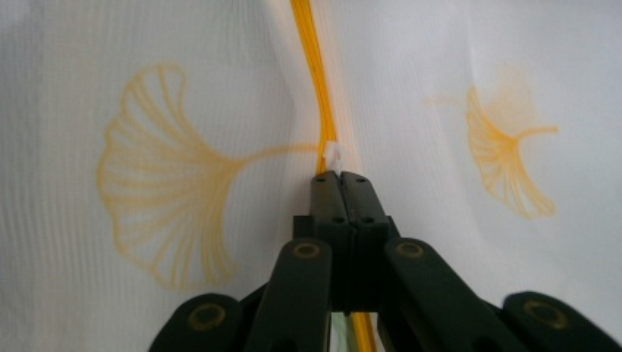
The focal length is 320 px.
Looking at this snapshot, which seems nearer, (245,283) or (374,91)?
(245,283)

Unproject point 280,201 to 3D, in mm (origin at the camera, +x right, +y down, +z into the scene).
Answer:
(-9, 8, 100)

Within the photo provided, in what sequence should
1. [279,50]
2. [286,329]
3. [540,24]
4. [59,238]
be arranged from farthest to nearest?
[540,24] → [279,50] → [59,238] → [286,329]

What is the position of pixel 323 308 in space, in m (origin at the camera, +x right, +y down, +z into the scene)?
(0.002, 0.021, 0.049)

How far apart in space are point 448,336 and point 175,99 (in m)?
0.10

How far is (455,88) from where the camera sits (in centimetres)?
13.4

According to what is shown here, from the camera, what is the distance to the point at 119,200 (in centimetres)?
9.7

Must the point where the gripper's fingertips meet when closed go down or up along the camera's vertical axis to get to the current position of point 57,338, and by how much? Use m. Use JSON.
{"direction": "down", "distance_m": 0.040}

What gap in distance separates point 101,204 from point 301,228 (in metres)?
0.06

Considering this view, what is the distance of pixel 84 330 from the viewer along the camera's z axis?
0.303 feet

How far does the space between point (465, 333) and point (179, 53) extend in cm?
10.7

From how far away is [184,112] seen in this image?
10.3cm

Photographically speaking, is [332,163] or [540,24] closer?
[332,163]

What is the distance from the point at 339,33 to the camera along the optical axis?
0.395 ft

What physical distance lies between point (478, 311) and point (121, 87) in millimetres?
108

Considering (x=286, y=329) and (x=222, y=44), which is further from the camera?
(x=222, y=44)

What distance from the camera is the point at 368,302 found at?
0.08 meters

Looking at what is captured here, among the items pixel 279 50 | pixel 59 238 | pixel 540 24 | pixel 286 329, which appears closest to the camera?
pixel 286 329

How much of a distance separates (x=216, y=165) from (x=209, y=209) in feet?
0.05

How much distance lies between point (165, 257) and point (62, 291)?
0.03 meters

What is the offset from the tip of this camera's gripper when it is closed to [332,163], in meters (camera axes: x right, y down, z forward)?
(-0.002, -0.011, -0.007)

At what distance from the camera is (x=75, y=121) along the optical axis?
0.306 ft

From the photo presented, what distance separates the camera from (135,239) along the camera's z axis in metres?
0.10

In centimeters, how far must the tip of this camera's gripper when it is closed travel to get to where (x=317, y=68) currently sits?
4.7

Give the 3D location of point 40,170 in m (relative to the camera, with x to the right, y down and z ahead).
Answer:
(-0.077, -0.001, 0.090)

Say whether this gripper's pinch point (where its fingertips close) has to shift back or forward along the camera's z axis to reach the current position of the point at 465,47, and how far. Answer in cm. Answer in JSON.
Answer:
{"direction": "forward", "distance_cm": 2.3}

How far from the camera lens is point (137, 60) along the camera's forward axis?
9.9 centimetres
